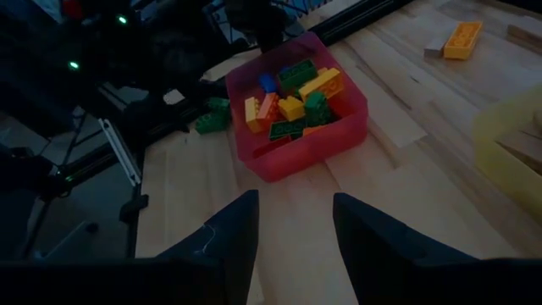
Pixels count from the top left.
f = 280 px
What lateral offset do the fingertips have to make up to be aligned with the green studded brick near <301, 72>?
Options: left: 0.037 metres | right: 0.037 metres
right: 0.037 metres
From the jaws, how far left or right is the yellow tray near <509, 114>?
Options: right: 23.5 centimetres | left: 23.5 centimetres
right: 23.5 centimetres
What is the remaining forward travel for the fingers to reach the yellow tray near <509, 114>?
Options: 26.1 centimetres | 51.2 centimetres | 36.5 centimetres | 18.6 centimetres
18.6 centimetres
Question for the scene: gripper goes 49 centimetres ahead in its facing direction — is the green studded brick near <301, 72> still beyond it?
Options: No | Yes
No
